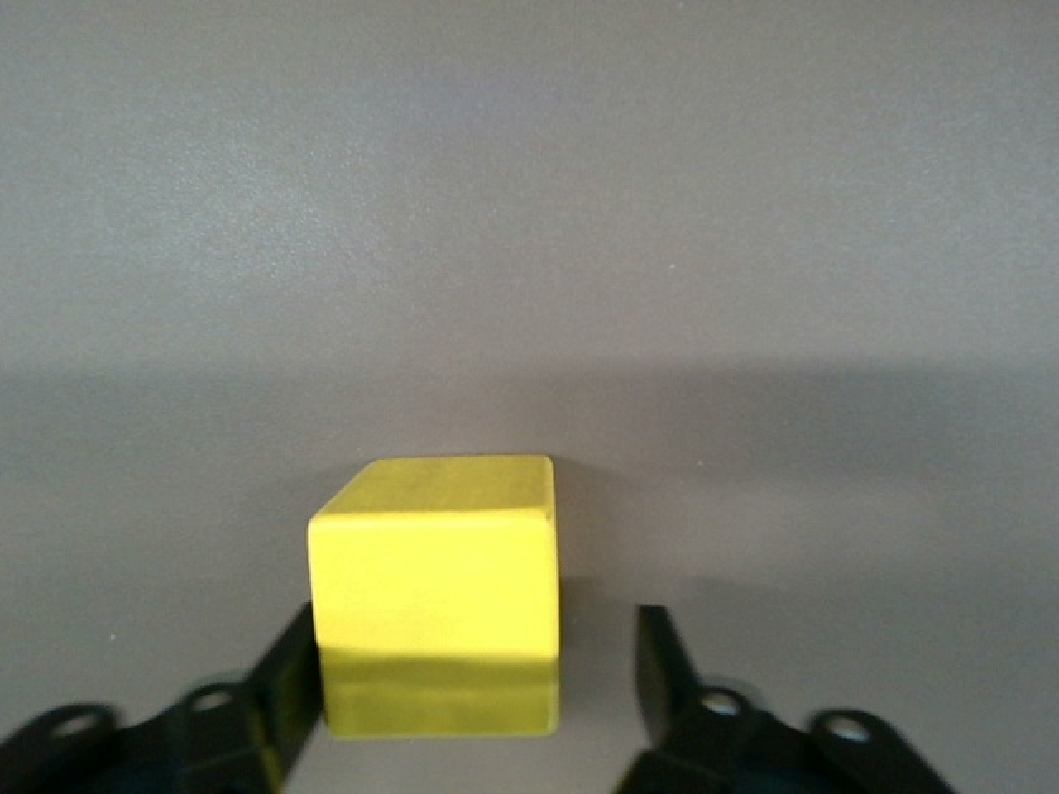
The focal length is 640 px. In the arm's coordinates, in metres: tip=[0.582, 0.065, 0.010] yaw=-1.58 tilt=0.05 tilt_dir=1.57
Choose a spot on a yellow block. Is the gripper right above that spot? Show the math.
Yellow block: pixel (440, 579)
Going straight down, the gripper lands at: (491, 632)
Gap right in the picture ~ -0.005 m
Gap up in the picture ~ 0.029 m
Picture right, in the arm's axes = (cos(yaw), sin(yaw)) = (cos(-1.58), sin(-1.58)) = (-0.009, -1.000)
Picture up, in the arm's axes = (-sin(yaw), cos(yaw)) = (1.000, -0.009)
Move = gap right * picture right + gap up * picture up = -0.005 * (-0.009, -1.000) + 0.029 * (1.000, -0.009) = (0.029, 0.005) m
New position = tip + move = (0.582, 0.065) + (0.029, 0.005) = (0.611, 0.070) m
Distance to move = sqrt(0.029**2 + 0.005**2) = 0.029 m
Lined up (within 0.02 m)? 0.029 >= 0.02, so no
